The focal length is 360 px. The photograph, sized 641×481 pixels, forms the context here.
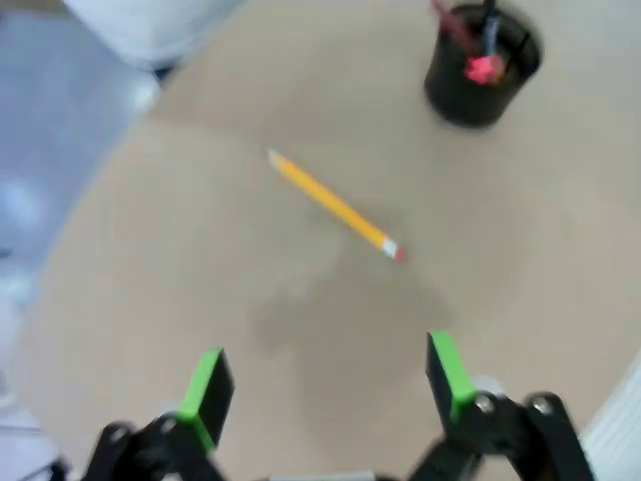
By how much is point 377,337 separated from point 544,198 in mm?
203

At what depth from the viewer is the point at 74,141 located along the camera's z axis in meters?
1.439

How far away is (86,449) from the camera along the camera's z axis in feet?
1.156

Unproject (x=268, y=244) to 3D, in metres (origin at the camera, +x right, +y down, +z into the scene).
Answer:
(-0.049, -0.004, 0.326)

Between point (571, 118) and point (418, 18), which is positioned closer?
point (571, 118)

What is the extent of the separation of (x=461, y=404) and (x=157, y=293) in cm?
32.0

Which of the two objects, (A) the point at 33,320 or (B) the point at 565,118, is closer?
(B) the point at 565,118

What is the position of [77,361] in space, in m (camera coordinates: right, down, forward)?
(-0.296, 0.137, 0.354)

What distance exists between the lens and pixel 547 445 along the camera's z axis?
7.1 centimetres

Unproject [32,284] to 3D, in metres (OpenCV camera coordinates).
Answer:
(-1.514, 0.188, 1.459)

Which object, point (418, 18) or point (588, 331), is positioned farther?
point (418, 18)

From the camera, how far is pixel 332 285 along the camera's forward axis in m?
0.318

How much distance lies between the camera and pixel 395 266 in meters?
0.311

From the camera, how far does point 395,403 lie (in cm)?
30.7

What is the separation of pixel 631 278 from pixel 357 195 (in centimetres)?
30.2

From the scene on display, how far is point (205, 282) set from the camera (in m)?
0.333

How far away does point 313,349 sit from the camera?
31.8 centimetres

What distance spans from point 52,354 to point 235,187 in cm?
32.8

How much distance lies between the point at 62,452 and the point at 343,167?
1.745 feet

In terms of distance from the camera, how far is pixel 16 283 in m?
1.480

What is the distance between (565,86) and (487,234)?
0.630 ft
